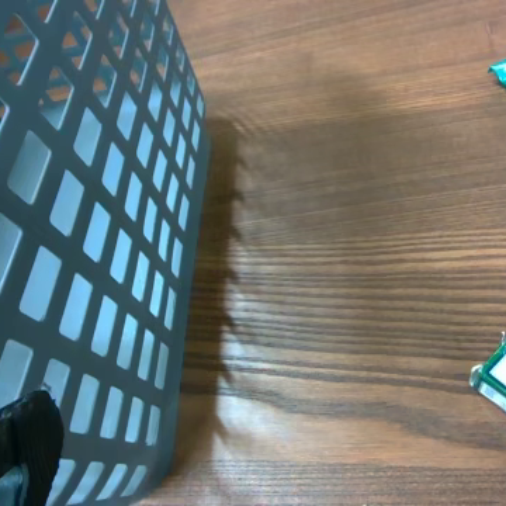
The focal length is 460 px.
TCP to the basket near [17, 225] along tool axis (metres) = 0.076
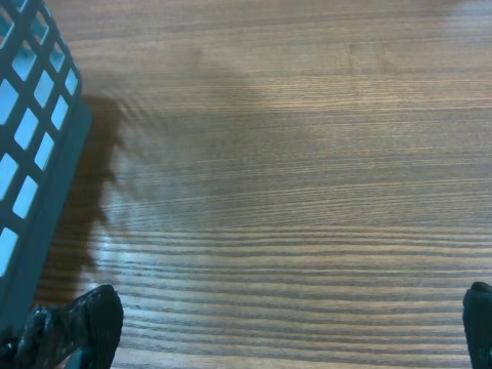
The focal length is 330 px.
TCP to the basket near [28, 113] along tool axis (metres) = 0.137
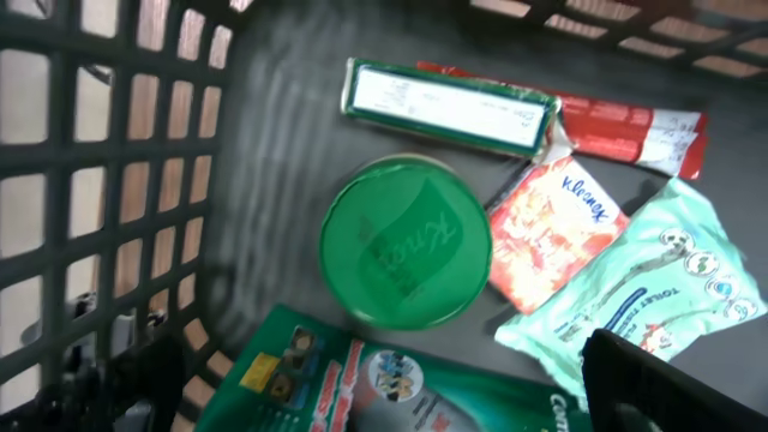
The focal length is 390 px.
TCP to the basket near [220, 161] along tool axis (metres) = 0.136
